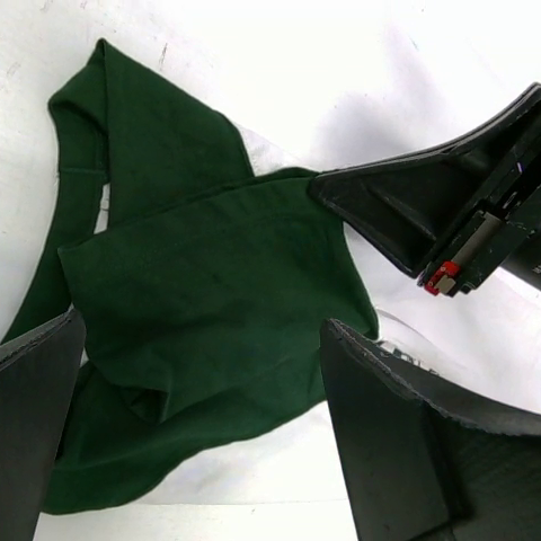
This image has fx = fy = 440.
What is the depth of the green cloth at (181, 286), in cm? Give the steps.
Real span ≈ 23.9 cm
Opposite edges: (132, 61), (217, 444)
Span in pixels = √((217 - 132)² + (444 - 61)²) = 392 px
Depth = focal length · real span / span in pixels = 440 · 23.9 / 392 = 26.8 cm
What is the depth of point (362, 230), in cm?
25.0
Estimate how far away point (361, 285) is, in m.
0.314
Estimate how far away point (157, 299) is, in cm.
25.7
